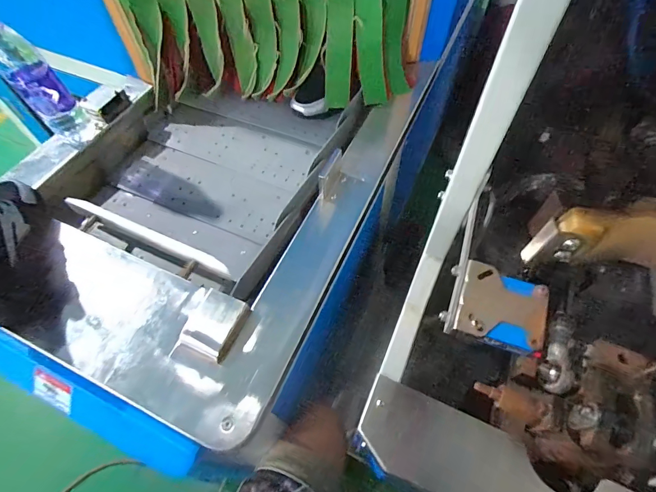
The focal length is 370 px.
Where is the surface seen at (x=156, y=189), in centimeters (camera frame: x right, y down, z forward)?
(-33.2, -11.0, 71.8)

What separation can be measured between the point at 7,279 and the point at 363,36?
69.5 centimetres

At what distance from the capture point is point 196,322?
497mm

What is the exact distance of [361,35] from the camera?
691 millimetres

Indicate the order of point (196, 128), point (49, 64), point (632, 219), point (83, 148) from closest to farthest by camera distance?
point (632, 219) → point (49, 64) → point (83, 148) → point (196, 128)

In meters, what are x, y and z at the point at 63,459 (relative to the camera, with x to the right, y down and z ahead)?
(-0.659, 0.528, 0.960)

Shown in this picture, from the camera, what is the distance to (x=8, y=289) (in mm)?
507

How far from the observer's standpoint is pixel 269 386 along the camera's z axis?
473 mm

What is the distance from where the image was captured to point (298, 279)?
0.55 m

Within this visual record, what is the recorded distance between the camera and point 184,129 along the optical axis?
803 mm

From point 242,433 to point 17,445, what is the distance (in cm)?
74.0

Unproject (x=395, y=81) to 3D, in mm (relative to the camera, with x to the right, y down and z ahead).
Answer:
(141, -344, 748)

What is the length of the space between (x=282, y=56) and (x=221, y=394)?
2.059 feet

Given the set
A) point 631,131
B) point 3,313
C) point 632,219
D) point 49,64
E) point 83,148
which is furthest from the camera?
point 83,148

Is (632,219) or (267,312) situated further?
(267,312)

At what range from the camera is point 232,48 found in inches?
28.53

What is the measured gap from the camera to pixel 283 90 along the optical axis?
0.75 metres

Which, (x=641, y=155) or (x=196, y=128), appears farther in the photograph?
(x=196, y=128)

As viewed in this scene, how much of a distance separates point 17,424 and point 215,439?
611 mm

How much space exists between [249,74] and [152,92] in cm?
21.8

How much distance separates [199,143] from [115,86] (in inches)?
8.30

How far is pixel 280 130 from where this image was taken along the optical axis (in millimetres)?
774
